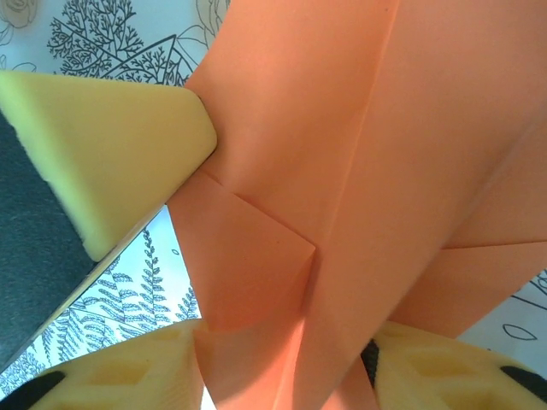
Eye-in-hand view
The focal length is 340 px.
(1) What is the remaining forward travel for the fingers to reach the folded paper seen at (341, 171)? Tell me briefly.
Solution: 0.2 inches in the pointing direction.
(2) How far up or down in the gripper frame must the TCP shift to be aligned with the folded paper seen at (341, 171)? Tell me briefly.
Solution: A correction of 1.8 inches up.
(3) Should the TCP slide left or right to align with the folded paper seen at (341, 171)? Answer in a sentence.
Solution: That's right.
